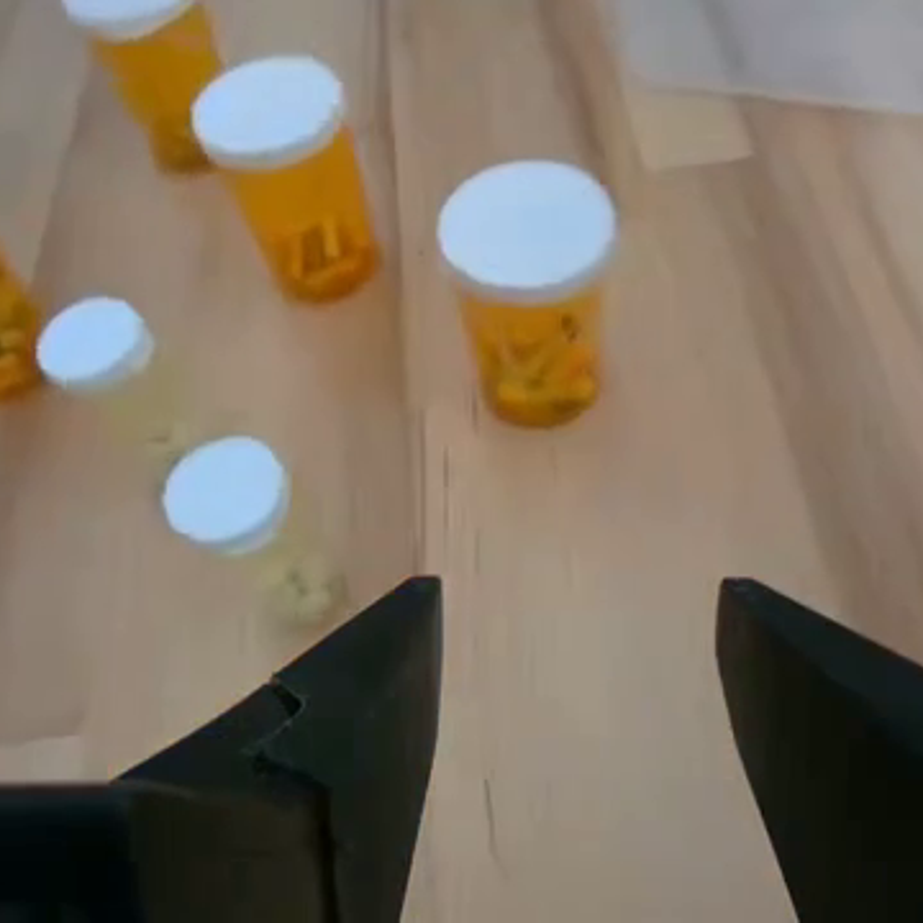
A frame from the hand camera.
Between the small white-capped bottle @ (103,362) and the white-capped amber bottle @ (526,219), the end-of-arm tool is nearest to the white-capped amber bottle.
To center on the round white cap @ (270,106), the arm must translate left.
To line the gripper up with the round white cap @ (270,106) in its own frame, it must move 6.9 cm up.
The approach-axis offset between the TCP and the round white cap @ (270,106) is 17.0 cm.
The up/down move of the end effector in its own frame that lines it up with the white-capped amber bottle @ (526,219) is 4.0 cm up.
